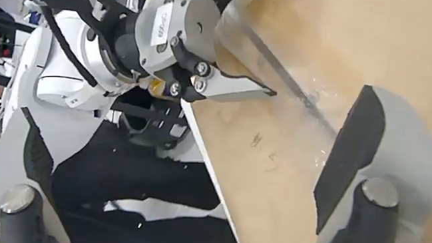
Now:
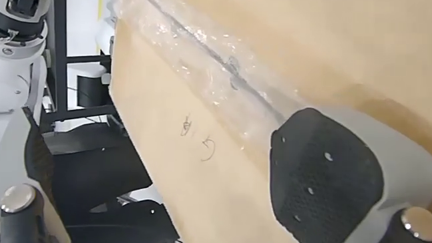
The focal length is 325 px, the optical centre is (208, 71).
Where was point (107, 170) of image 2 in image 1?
[110, 174]
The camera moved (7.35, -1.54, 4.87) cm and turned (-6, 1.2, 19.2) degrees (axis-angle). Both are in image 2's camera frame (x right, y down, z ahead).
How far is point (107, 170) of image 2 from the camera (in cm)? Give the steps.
In image 1: (110, 174)
Lens distortion: small
With the camera's turn undone = (110, 174) rotated by (6, -1.2, -19.2) degrees = (139, 165)
Shift in x = 139 − 107 = 32 px
Pixels from centre = 139 − 208 = -69 px
Depth = (focal length × move right − pixels from centre × move ahead) ÷ shift = (325 × 7.35 − (-69) × 4.87) ÷ 32 = (2388.75 − (-336.03)) ÷ 32 = 2724.78 ÷ 32 = 85.1 cm
